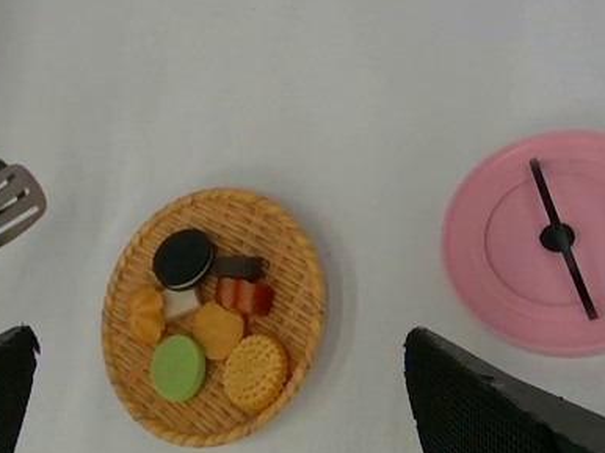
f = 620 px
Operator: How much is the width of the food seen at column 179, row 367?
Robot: 46 millimetres
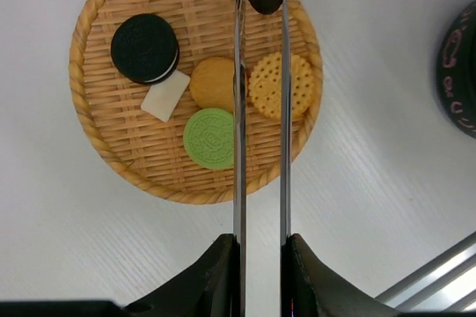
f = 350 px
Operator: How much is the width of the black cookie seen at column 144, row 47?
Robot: 47 millimetres
